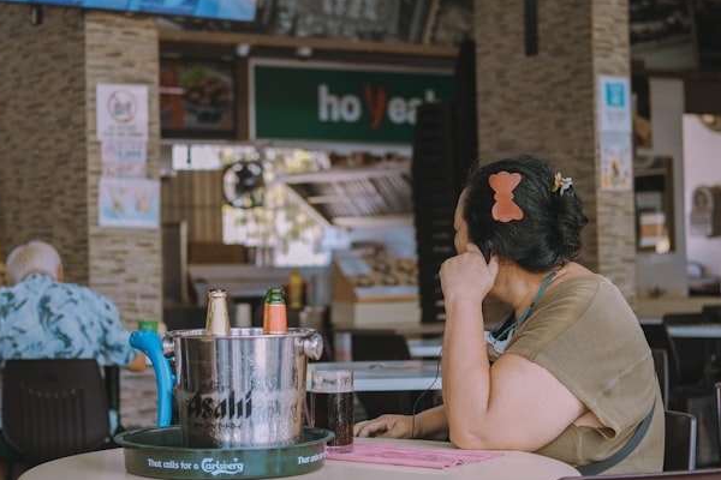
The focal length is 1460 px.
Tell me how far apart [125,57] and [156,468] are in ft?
18.3

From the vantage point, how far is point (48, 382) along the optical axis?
5224 millimetres

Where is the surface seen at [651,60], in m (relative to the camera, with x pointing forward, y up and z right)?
(13.90, 1.70, 2.75)

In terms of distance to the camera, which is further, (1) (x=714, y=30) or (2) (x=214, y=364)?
(1) (x=714, y=30)

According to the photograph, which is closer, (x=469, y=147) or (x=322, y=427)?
(x=322, y=427)

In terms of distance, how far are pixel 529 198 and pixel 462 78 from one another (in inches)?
303

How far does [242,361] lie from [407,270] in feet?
28.9

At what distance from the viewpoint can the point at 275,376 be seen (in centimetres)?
231

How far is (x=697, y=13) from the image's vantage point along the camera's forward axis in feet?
46.8

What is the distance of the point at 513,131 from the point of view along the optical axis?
9.81m

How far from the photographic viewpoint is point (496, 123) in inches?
392

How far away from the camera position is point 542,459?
2533 mm

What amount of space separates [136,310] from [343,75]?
5118 millimetres

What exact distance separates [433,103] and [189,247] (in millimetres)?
4303

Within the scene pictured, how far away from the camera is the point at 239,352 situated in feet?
7.51

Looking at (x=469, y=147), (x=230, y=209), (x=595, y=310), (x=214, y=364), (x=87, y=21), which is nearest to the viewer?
(x=214, y=364)

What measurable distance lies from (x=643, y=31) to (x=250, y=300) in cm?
454

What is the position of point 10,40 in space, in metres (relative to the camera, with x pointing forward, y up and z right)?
(8.20, 1.14, -2.00)

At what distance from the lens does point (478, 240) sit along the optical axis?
283 cm

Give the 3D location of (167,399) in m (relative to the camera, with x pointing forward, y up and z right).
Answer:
(2.54, -0.28, -0.34)

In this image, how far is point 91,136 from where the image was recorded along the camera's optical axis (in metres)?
7.50

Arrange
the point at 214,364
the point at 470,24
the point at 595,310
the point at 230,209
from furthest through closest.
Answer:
the point at 230,209, the point at 470,24, the point at 595,310, the point at 214,364

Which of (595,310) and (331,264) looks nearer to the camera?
(595,310)
